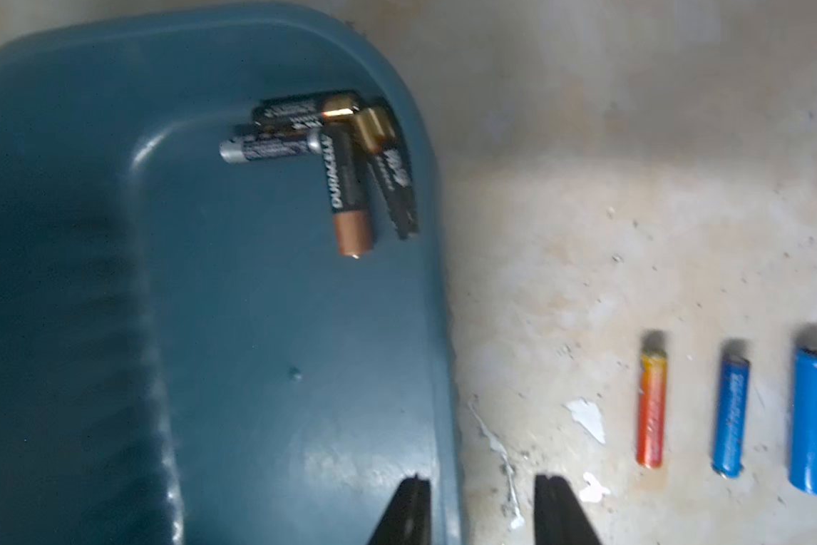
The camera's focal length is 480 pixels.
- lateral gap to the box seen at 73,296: 154 mm to the left
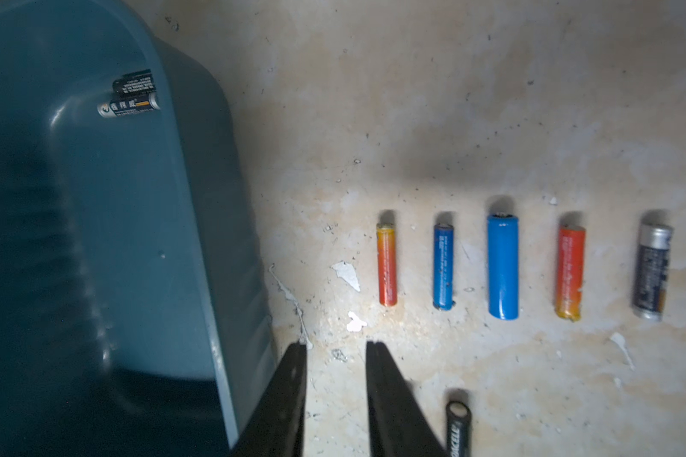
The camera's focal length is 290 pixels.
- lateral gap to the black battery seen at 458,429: 73 mm to the right
